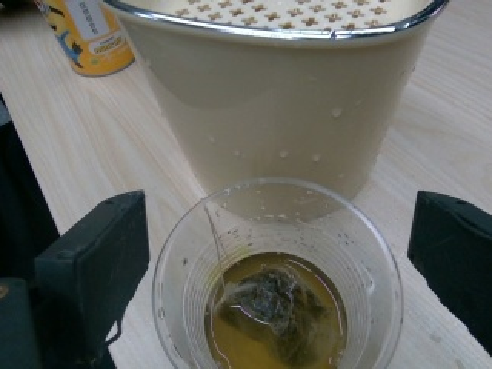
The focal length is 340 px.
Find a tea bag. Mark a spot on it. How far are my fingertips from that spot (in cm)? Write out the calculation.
Where the fingertips would meet: pixel (274, 203), depth ~ 11.2 cm
Tea bag: pixel (268, 305), depth ~ 13.9 cm
Forward = object depth - fingertip depth = 13.9 - 11.2 = 2.7 cm
Right of the fingertips ~ -0.1 cm
Down from the fingertips ~ 4.4 cm
Straight-line distance = sqrt(forward**2 + right**2 + down**2) = sqrt(2.7**2 + (-0.1)**2 + 4.4**2) = 5.2 cm
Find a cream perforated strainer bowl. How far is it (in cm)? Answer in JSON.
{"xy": [279, 73], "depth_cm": 11.4}
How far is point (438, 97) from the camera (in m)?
0.269
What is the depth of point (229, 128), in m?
0.148
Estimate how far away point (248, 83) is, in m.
0.123
